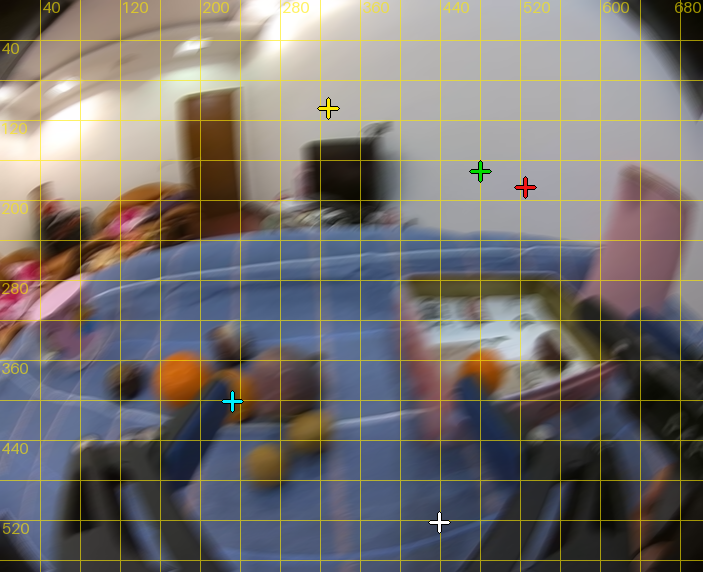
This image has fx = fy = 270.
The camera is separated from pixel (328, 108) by 1714 millimeters.
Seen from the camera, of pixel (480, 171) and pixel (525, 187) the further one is pixel (480, 171).
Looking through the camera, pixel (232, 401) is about 102 millimeters away.
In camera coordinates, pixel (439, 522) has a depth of 105 millimeters.
